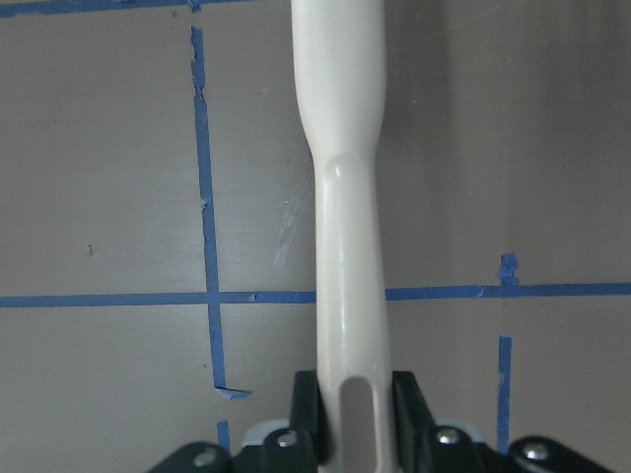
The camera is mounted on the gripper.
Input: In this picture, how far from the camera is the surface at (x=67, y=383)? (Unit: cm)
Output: About 40.4 cm.
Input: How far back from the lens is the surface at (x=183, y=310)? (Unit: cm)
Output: About 38.8 cm.
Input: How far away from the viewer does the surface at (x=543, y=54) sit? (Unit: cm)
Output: About 34.1 cm.
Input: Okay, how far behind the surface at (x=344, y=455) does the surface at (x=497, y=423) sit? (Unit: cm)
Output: About 24.6 cm.
